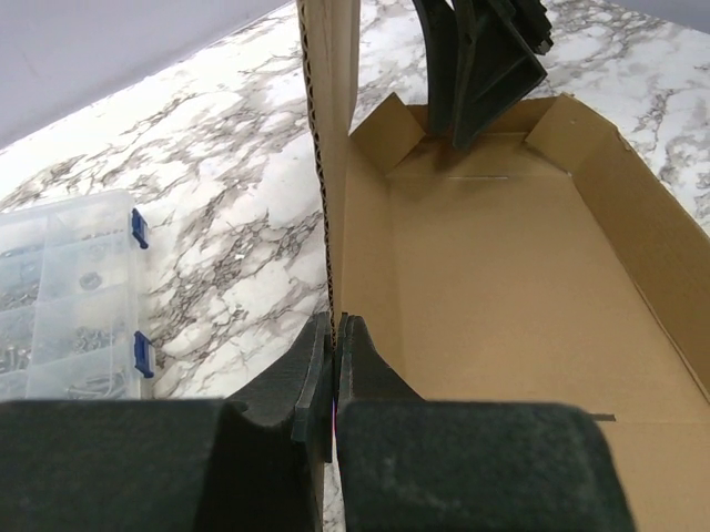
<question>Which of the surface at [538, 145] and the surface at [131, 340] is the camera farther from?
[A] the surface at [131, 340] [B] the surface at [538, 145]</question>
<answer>[B]</answer>
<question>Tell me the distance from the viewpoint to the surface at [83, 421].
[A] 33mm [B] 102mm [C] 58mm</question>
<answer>[A]</answer>
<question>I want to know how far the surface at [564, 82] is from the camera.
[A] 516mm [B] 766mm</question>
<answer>[A]</answer>
